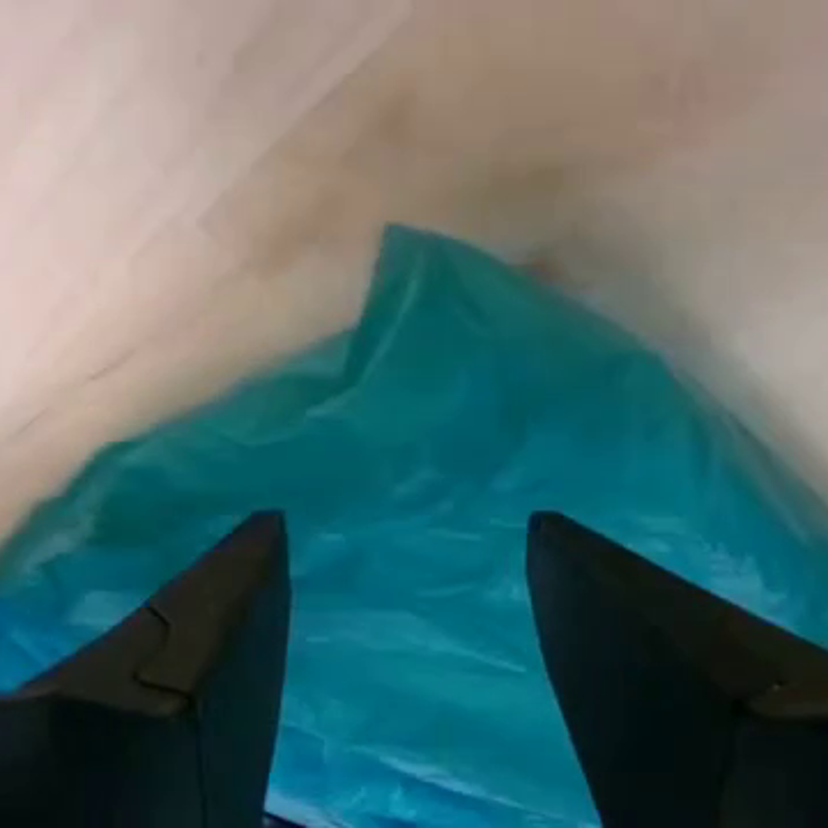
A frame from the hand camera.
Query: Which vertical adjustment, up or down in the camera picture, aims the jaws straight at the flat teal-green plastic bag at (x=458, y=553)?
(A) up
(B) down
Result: B
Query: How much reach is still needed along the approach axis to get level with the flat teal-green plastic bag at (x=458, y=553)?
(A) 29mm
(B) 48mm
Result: B
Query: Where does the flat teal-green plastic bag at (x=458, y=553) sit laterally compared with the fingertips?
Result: right 14mm
